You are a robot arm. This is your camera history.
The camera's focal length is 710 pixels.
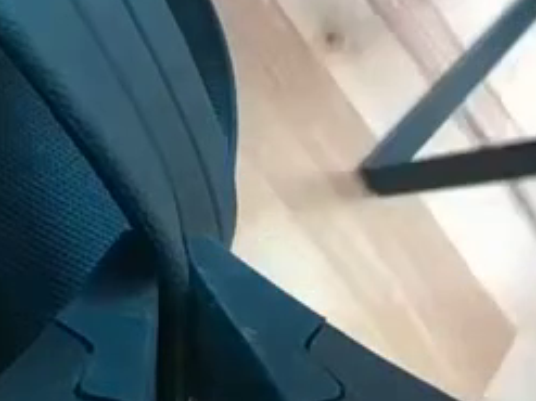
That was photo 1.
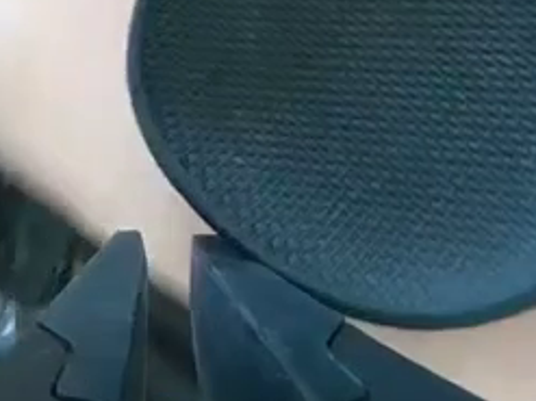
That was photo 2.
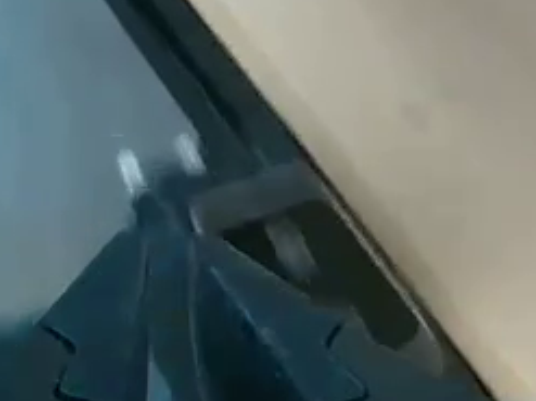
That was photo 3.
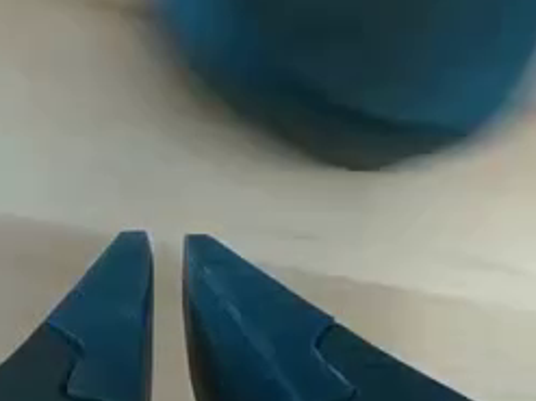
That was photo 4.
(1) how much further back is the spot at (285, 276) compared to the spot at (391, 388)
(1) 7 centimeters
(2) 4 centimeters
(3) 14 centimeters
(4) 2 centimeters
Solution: (1) 7 centimeters
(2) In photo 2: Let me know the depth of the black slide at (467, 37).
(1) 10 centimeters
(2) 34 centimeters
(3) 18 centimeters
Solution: (1) 10 centimeters
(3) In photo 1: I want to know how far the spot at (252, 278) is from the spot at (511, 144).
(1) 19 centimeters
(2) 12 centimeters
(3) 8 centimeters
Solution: (2) 12 centimeters
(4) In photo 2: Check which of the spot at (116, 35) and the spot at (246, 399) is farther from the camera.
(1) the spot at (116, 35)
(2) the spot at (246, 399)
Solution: (1) the spot at (116, 35)
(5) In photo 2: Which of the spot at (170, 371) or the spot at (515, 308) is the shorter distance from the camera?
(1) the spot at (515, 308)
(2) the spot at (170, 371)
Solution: (1) the spot at (515, 308)
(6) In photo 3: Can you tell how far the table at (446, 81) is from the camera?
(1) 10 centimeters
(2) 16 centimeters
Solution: (2) 16 centimeters
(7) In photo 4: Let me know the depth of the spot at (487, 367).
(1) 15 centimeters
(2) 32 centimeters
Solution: (1) 15 centimeters
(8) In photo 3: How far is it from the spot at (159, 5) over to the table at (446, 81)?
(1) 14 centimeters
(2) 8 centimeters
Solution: (2) 8 centimeters
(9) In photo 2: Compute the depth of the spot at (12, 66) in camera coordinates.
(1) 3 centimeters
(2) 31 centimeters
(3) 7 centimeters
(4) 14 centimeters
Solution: (4) 14 centimeters
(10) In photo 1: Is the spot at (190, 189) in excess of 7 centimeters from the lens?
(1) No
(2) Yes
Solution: (2) Yes
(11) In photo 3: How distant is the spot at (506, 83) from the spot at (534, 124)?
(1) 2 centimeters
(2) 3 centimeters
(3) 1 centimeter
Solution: (3) 1 centimeter
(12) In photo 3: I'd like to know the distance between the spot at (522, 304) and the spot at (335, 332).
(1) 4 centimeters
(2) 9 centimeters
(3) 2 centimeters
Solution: (2) 9 centimeters
